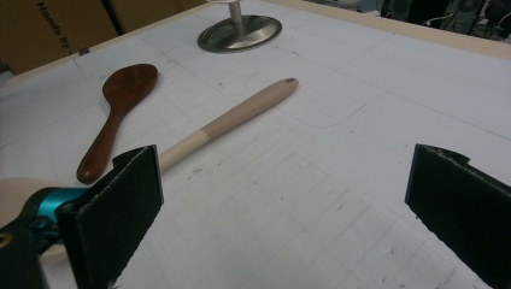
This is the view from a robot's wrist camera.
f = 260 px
- Is the ladle handle seen at 94,160's width under 5 cm? Write 1 for yes and 0 for no.
- 1
